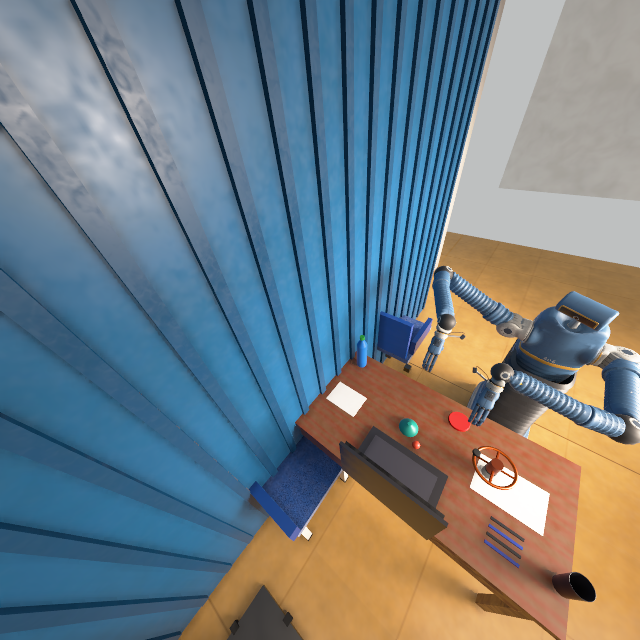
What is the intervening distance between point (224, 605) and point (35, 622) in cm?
124.4

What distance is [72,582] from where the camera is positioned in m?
0.786

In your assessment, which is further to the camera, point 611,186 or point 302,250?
point 611,186

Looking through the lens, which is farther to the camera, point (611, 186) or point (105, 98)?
point (611, 186)

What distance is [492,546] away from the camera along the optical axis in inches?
42.89

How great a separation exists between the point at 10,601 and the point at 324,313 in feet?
4.438

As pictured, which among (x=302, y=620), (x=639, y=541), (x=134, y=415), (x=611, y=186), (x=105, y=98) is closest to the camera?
(x=105, y=98)

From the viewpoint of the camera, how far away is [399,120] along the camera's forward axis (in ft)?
4.011

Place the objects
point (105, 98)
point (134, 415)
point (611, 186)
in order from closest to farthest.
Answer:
point (105, 98) < point (134, 415) < point (611, 186)

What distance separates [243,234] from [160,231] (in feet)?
0.787

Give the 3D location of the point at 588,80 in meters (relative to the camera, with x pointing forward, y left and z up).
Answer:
(4.541, -4.895, 4.366)

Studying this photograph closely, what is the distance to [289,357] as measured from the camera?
48.21 inches

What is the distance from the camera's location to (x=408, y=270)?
2187mm

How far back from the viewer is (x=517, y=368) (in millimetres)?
1551

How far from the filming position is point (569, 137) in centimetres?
505.9

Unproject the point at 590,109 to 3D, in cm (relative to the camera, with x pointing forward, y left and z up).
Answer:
(470.7, -511.2, 397.8)

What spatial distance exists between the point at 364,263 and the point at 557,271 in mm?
3818

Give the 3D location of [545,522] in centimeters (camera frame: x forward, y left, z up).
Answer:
(113.5, -102.7, -92.3)

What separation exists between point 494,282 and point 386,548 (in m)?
3.478

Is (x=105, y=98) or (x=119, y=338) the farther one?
(x=119, y=338)

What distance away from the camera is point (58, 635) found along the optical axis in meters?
0.820

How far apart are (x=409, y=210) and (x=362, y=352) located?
1022 mm

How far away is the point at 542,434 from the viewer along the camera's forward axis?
2.071 metres
